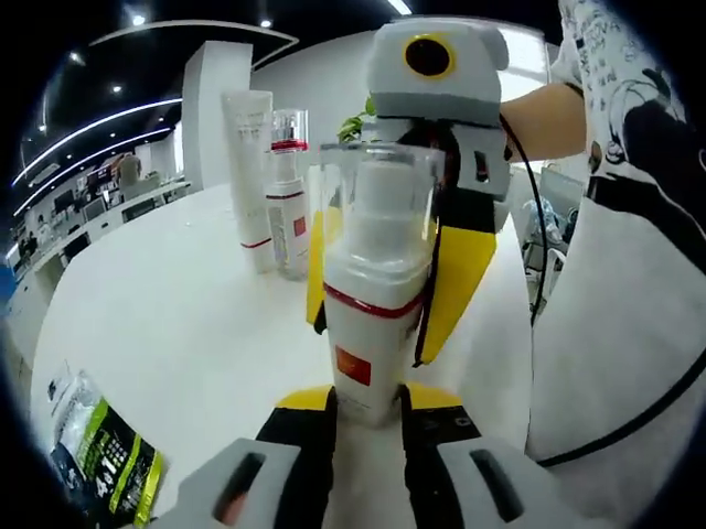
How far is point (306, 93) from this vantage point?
215.3 centimetres

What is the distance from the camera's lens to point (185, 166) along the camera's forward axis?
1.937 meters

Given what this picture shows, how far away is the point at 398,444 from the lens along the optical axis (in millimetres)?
95

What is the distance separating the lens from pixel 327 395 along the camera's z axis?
0.098 metres

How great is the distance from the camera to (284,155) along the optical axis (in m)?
0.164

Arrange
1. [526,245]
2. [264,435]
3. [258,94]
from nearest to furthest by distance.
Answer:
1. [264,435]
2. [258,94]
3. [526,245]

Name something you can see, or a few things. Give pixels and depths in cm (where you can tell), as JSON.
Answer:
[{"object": "red-capped bottle", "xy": [289, 198], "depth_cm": 17.8}, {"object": "white table", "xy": [177, 331], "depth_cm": 14.9}, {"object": "tall white tube", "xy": [250, 176], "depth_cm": 17.7}, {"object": "green-and-black packet", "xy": [105, 457]}]

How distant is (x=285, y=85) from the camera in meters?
2.184

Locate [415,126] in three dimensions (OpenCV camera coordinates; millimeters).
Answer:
(31, -91, 115)

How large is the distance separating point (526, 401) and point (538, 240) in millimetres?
1709

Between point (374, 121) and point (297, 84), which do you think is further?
point (297, 84)

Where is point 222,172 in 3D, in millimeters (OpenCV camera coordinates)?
(-1589, -1200, 2070)

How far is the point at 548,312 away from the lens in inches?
5.54

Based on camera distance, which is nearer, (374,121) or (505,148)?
(505,148)

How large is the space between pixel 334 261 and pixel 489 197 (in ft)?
0.223

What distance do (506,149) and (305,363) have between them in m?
0.179

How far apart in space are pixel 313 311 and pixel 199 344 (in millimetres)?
129

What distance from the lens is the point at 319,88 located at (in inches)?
81.56
